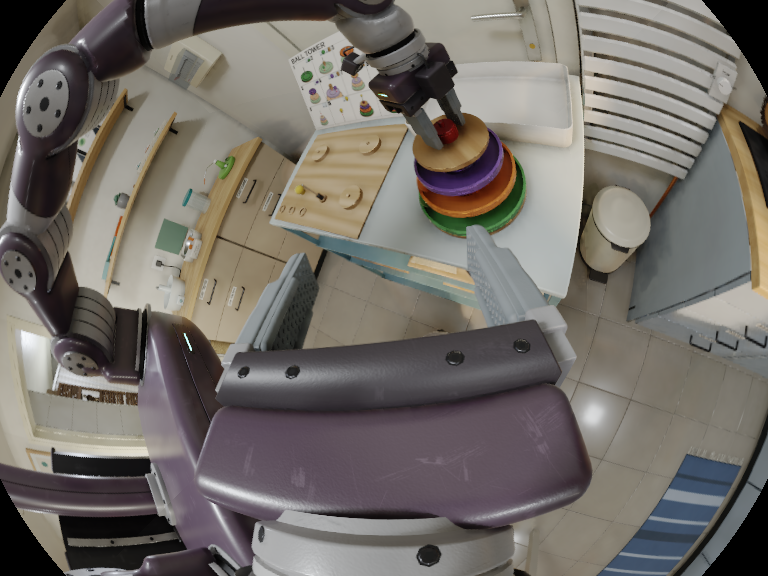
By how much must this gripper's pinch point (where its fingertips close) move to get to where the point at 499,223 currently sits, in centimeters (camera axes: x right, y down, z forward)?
(18.9, -8.9, 23.6)

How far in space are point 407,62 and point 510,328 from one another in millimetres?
272

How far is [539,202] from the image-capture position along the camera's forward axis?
0.381m

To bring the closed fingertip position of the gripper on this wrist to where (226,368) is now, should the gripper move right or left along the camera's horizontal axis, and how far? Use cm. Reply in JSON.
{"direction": "left", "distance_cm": 6.3}

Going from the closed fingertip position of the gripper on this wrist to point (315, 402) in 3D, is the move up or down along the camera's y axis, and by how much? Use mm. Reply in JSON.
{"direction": "down", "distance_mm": 45}

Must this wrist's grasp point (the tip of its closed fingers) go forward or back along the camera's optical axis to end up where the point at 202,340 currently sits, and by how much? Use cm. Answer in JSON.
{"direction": "forward", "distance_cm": 10.5}

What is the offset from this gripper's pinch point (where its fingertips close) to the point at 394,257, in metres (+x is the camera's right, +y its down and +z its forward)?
(0.030, -0.077, 0.643)

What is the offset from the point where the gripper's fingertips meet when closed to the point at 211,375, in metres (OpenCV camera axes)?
(-0.174, 0.105, 0.055)

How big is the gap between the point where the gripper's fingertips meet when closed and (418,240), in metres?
0.353

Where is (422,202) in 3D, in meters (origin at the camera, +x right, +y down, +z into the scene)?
(0.071, -0.157, 0.454)

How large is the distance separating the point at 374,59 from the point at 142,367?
0.475m

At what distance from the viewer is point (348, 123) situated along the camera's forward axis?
2.331 feet

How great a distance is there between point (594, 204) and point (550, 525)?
1.468 m

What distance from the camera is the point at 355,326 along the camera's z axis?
1.536m

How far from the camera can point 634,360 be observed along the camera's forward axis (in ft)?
2.393

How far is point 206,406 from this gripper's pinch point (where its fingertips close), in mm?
192

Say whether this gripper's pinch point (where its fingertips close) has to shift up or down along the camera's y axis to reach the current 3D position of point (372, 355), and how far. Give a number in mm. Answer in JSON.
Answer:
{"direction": "down", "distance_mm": 35}

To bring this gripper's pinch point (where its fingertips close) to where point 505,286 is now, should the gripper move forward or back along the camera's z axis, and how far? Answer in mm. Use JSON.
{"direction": "back", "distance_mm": 61}

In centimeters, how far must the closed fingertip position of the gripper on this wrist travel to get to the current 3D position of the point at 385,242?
38.7

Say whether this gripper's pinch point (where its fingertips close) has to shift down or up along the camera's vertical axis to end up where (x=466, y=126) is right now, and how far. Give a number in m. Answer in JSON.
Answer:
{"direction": "up", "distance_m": 0.221}
